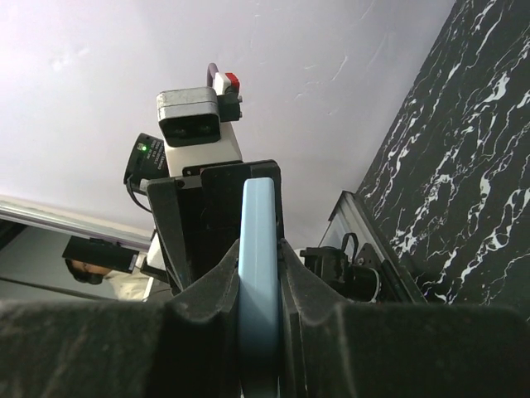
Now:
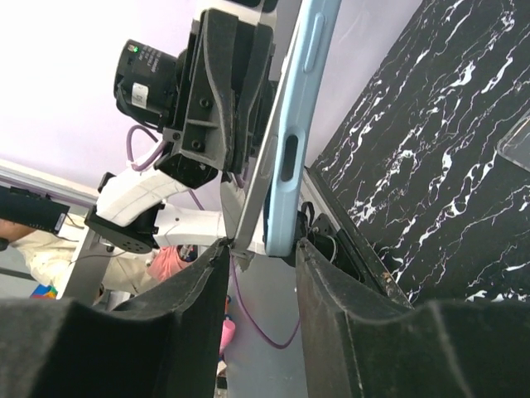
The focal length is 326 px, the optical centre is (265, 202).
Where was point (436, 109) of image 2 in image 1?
[470, 129]
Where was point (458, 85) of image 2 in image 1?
[492, 100]
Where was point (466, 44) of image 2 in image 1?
[498, 54]
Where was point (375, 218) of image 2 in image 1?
[416, 249]
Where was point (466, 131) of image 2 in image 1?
[503, 152]
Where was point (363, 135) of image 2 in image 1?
[400, 159]
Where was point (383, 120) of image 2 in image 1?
[419, 142]
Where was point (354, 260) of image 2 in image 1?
[398, 295]
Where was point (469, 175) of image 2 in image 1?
[509, 202]
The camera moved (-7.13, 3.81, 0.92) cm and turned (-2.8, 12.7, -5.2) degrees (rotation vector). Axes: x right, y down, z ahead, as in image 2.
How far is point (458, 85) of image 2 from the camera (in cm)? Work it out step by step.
In image 1: (492, 100)
Lens distortion: small
Without the rotation = (492, 100) rotated by (2.8, -12.7, 5.2) degrees = (408, 111)
Shift in x = 408 - 458 = -50 px
Pixels from centre = 408 - 265 = 143 px
Depth = (focal length * move right - pixels from centre * move ahead) / shift = (326 * (-7.13) - 143 * 0.92) / (-50) = (-2324.38 - 131.56) / (-50) = -2455.94 / (-50) = 49.1 cm
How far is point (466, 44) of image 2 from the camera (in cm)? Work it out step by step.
In image 1: (498, 54)
Lens distortion: small
Without the rotation = (498, 54) rotated by (2.8, -12.7, 5.2) degrees = (417, 71)
Shift in x = 417 - 466 = -49 px
Pixels from centre = 417 - 265 = 152 px
Depth = (focal length * move right - pixels from centre * move ahead) / shift = (326 * (-7.13) - 152 * 0.92) / (-49) = (-2324.38 - 139.84) / (-49) = -2464.22 / (-49) = 50.3 cm
